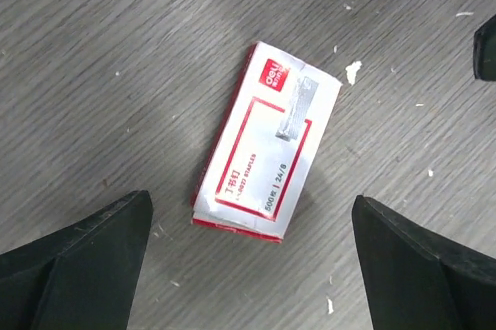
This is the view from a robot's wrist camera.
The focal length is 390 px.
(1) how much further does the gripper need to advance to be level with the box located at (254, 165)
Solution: 1.2 centimetres
